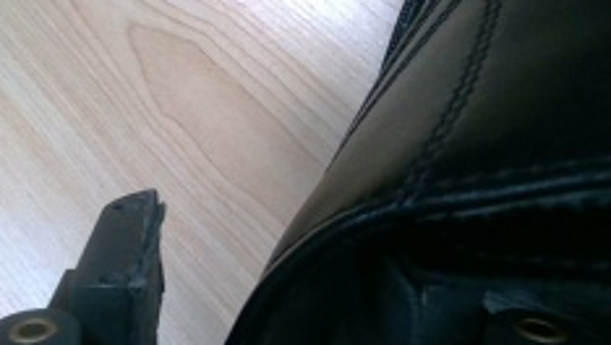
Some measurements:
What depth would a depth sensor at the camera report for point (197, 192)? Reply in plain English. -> 16.7 cm.
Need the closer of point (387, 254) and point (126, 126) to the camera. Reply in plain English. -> Point (387, 254) is in front.
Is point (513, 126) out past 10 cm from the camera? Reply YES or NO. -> NO
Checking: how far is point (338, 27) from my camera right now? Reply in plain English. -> Point (338, 27) sits about 17.1 cm away.
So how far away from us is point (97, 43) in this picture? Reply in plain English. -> Maybe 18.3 cm.
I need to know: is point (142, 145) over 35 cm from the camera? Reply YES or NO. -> NO
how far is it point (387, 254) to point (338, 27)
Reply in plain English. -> About 10.6 cm, straight-line.
